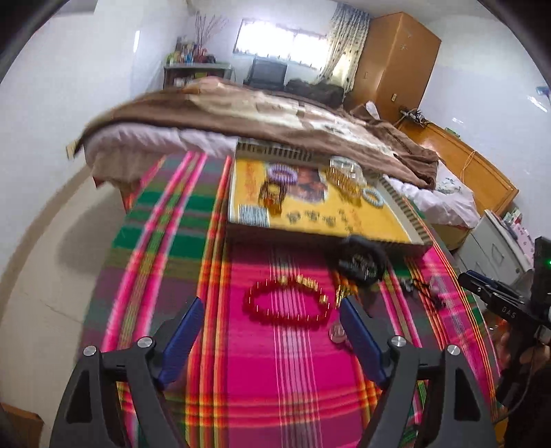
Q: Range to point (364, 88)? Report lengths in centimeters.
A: 173.6 centimeters, roughly.
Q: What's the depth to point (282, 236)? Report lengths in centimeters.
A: 22.6 centimeters from the camera.
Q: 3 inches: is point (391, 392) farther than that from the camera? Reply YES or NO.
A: NO
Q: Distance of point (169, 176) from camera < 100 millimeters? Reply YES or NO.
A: NO
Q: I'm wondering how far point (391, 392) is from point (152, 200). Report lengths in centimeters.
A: Roughly 30.4 centimeters.
